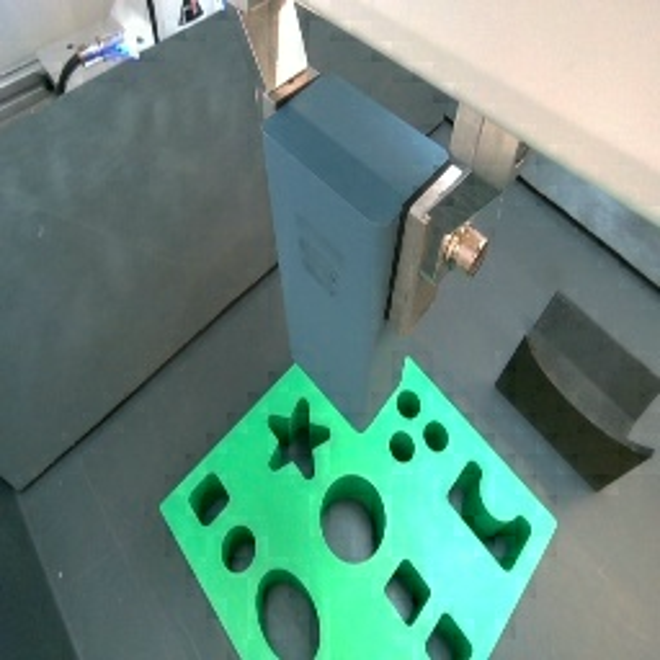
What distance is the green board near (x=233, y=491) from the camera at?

Around 32.8 centimeters.

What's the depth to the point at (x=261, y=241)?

Around 47.1 centimeters.

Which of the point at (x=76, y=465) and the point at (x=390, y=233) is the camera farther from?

The point at (x=76, y=465).

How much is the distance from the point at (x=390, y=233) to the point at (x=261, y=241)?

Around 37.7 centimeters.

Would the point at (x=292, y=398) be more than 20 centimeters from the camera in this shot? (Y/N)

Y.

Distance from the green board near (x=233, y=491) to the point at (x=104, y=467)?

Around 14.7 centimeters.

